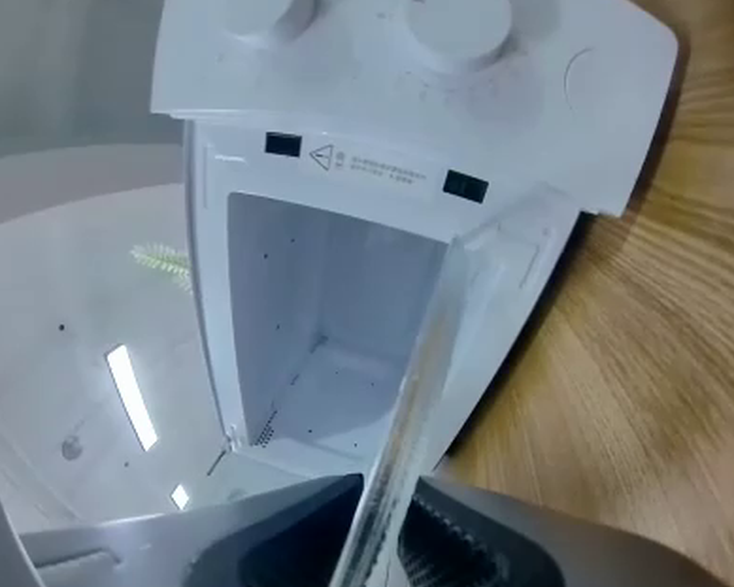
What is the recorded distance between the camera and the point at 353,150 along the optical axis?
0.147 metres

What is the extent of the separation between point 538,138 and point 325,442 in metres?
0.369

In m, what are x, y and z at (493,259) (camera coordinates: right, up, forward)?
(0.072, 0.021, 0.154)

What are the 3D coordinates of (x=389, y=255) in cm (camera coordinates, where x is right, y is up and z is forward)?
(3.4, 5.8, 43.5)

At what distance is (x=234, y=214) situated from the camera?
0.186 metres

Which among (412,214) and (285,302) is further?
(285,302)

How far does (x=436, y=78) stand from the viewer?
0.325ft

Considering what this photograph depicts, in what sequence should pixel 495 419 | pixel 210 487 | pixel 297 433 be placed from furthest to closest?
pixel 297 433
pixel 210 487
pixel 495 419

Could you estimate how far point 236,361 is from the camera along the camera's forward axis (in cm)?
23.6

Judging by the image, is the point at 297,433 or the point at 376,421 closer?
the point at 297,433

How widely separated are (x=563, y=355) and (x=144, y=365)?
3.683 m

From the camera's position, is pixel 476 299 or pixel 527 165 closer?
pixel 527 165

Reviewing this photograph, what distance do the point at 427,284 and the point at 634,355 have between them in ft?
1.192

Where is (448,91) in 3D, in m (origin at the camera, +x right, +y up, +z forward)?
(0.031, 0.082, 0.101)

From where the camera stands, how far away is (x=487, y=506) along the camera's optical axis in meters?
0.064

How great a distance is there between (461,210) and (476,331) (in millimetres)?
77

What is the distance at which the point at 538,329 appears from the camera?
0.173 meters

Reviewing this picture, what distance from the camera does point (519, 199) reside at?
13.5cm

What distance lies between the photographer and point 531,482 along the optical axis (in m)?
0.122

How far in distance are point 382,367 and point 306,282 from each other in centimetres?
19.9

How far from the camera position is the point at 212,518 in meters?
0.057

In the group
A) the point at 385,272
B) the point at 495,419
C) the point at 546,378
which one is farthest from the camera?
the point at 385,272
